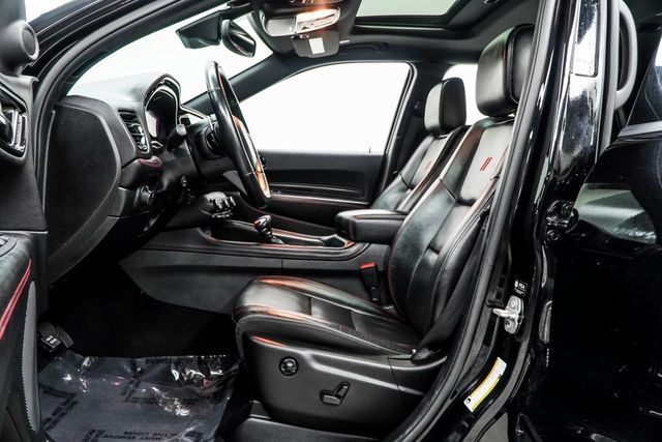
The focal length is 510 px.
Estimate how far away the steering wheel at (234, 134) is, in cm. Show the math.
Opposite edges: (207, 64), (263, 207)
Physical size ≈ 38.8 cm
Size in the image = √((263 - 207)² + (207 - 64)²) = 154 px
Depth = focal length · physical size / size in the image = 510 · 38.8 / 154 = 128.5 cm
